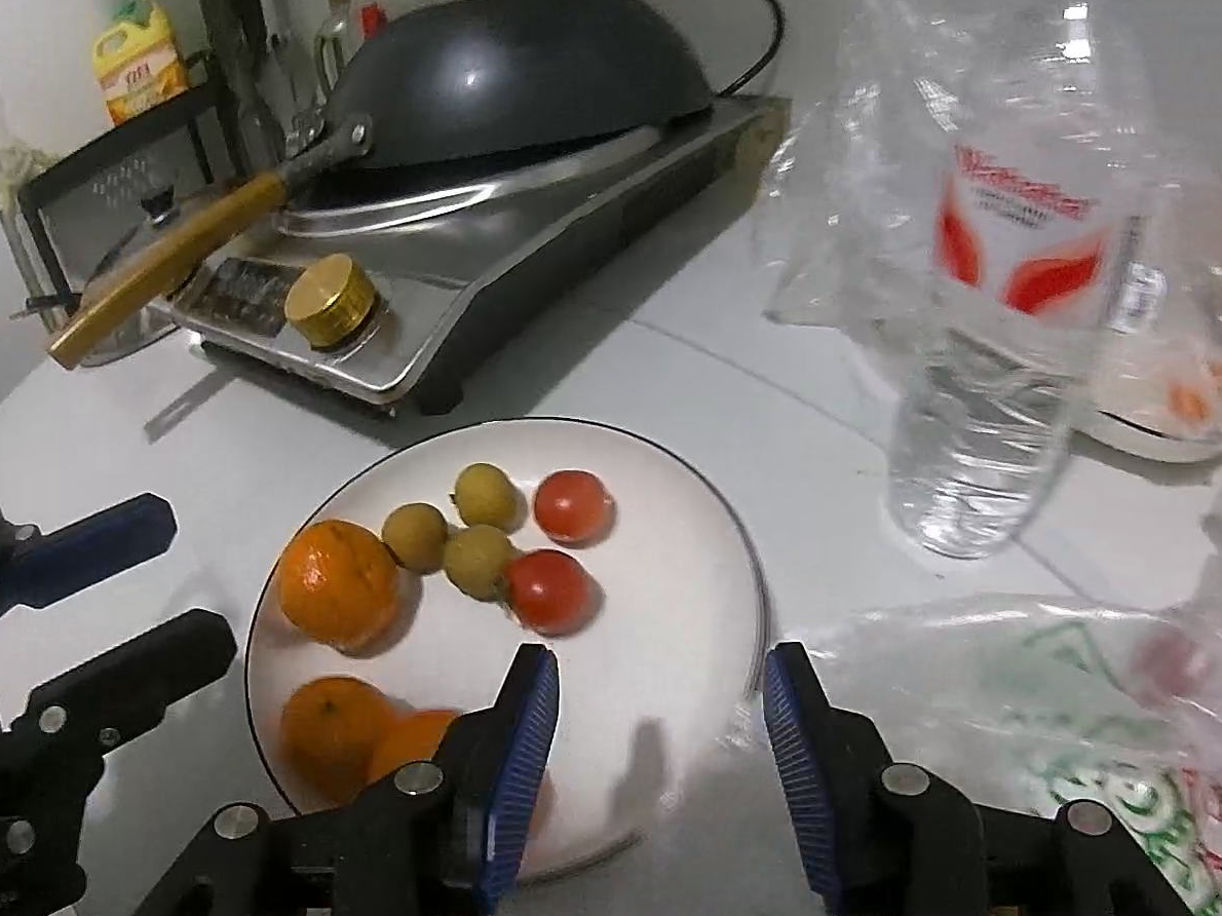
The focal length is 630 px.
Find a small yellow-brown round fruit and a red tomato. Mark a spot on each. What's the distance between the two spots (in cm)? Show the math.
Small yellow-brown round fruit: at (476, 556), depth ≈ 20.6 cm
Red tomato: at (574, 509), depth ≈ 22.3 cm
Difference in the image plane ≈ 3.5 cm
Depth difference = 22.3 − 20.6 = 1.7 cm
Total distance = √(difference in the image plane² + depth difference²) = √(3.5² + 1.7²) = 3.9 cm
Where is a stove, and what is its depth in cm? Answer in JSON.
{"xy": [465, 250], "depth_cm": 26.4}
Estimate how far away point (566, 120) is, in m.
0.321
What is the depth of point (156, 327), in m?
0.437
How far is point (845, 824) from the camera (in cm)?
7.1
